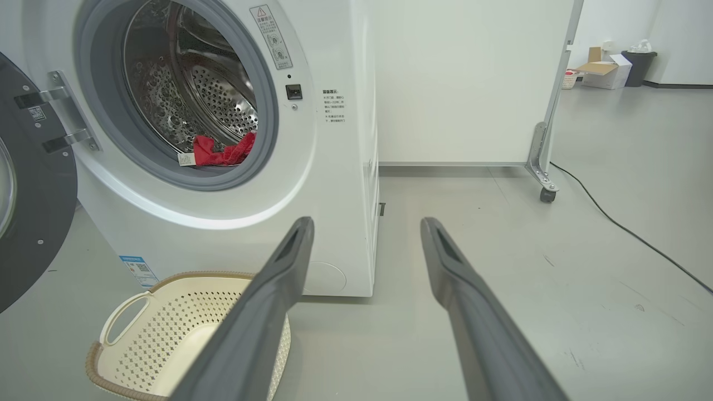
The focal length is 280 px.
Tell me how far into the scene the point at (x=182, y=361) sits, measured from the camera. Roughly 50.8 cm.
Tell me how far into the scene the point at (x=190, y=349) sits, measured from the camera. Roughly 52.9 cm.
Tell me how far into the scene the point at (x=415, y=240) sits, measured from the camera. Roughly 76.0 cm.
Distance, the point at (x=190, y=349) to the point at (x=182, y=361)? Roughly 2.5 cm.
